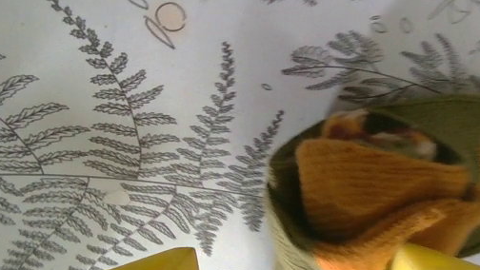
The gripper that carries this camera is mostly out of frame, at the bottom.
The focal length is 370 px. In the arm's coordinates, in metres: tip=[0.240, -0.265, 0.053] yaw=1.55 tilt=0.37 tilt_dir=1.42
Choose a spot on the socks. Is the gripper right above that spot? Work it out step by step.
Socks: at (360, 185)
Where the gripper would land: (286, 249)
Error right in the image ≈ 0.019 m
Error up in the image ≈ 0.016 m
Image right, in the arm's axes = (cos(yaw), sin(yaw)) = (cos(1.55), sin(1.55)) = (0.021, 1.000)
Image up, in the arm's axes = (-sin(yaw), cos(yaw)) = (-1.000, 0.021)
Move = error right × image right + error up × image up = 0.019 × (0.021, 1.000) + 0.016 × (-1.000, 0.021) = (-0.016, 0.019) m
Goal = tip + move = (0.240, -0.265) + (-0.016, 0.019) = (0.224, -0.246) m
Length of the move = √((-0.016)² + 0.019²) = 0.025 m
Lined up (within 0.02 m)? 0.025 ≥ 0.02, so no
